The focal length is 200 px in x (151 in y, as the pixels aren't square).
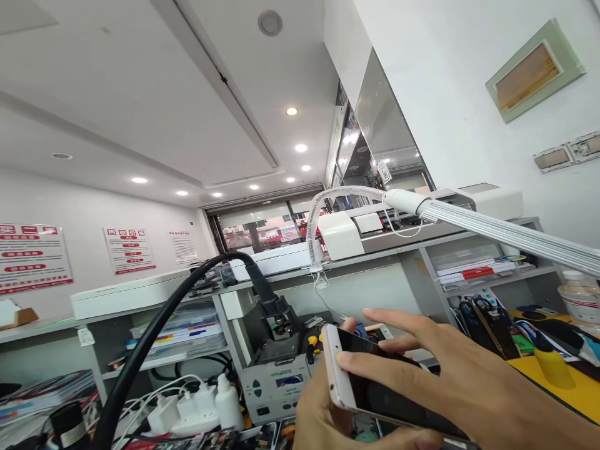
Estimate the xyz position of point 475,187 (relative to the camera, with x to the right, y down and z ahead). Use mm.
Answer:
(487, -139, 495)

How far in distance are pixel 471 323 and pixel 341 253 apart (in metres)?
0.37

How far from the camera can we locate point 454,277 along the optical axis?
0.45 m

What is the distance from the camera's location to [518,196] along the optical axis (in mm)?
436

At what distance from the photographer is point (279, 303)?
486 millimetres

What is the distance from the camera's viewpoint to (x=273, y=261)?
504 mm

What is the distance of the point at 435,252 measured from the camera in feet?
1.59

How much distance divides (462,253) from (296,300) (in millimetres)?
526

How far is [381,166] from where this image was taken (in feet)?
3.54

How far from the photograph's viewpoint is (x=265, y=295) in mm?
483

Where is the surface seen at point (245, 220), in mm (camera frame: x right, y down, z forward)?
(-1668, -194, 6519)

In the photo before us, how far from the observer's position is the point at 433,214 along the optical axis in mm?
224

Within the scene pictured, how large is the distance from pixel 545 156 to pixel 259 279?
917 millimetres

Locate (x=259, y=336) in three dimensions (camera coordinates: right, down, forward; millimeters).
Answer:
(-111, 418, 588)

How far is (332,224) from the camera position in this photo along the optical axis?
1.616 feet
